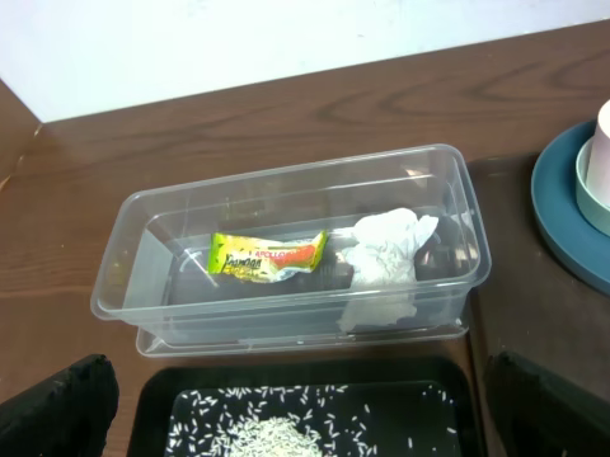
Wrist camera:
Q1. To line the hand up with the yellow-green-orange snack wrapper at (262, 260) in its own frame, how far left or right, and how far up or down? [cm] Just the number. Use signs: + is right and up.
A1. [-3.5, -14.2]

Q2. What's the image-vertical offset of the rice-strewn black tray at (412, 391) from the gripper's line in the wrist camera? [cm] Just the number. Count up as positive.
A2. -19.8

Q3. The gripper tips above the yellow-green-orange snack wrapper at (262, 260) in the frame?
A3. no

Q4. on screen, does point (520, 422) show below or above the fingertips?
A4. below

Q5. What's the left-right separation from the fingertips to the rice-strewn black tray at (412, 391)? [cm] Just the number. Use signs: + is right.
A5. 9.5

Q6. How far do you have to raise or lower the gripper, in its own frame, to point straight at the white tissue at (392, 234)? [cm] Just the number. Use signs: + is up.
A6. -10.3

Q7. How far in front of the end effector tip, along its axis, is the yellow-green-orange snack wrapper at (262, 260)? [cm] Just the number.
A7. 29.3

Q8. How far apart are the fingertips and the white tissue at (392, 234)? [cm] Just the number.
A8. 30.8

